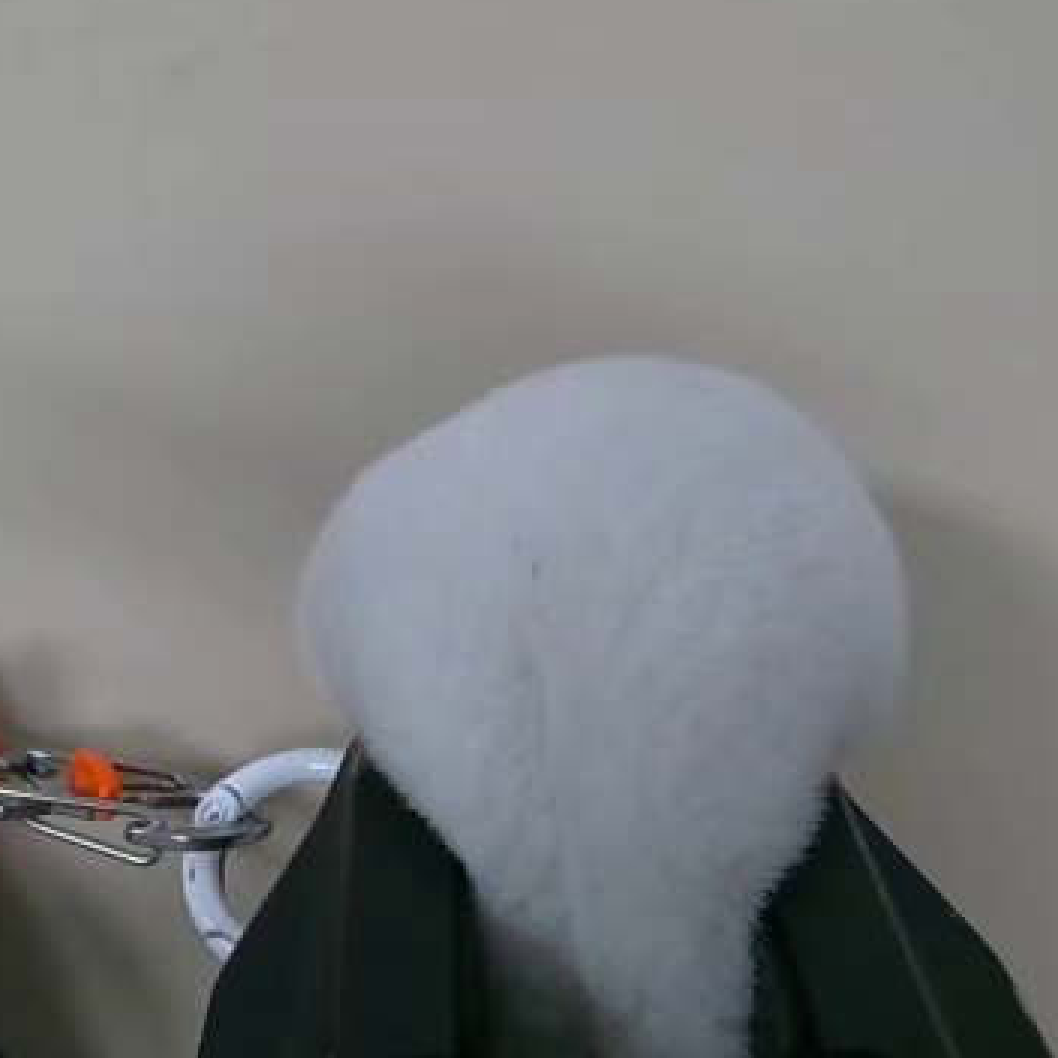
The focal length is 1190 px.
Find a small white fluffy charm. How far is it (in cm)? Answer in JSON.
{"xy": [602, 614], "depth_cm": 6.7}
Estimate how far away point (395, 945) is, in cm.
6.0
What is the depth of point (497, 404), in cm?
7.5
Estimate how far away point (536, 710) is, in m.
0.07
